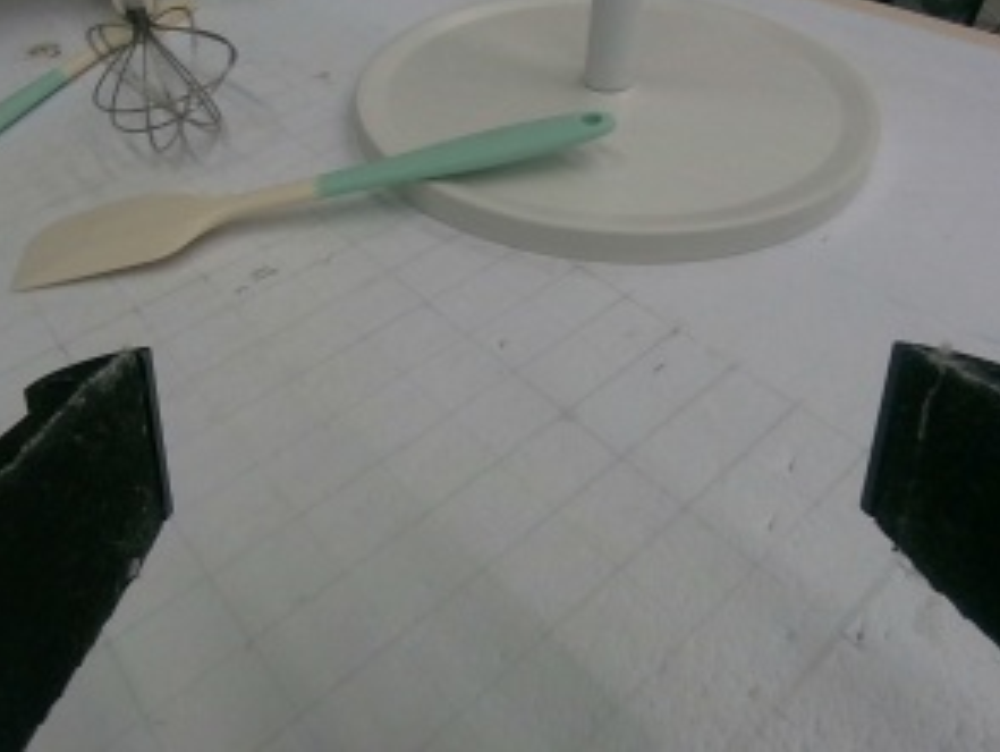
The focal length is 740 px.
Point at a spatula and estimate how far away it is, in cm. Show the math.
Position in the image: (117, 236)
Edges: (22, 260), (606, 114)
Span in pixels = √((606 - 22)² + (260 - 114)²) = 602 px
Physical span ≈ 20.7 cm
Distance from the camera = focal length × physical span / span in pixels = 740 × 20.7 / 602 = 25.4 cm
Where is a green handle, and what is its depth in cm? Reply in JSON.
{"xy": [511, 144], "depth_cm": 24.9}
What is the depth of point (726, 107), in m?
0.28
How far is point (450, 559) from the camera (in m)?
0.17
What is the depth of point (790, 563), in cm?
16.2
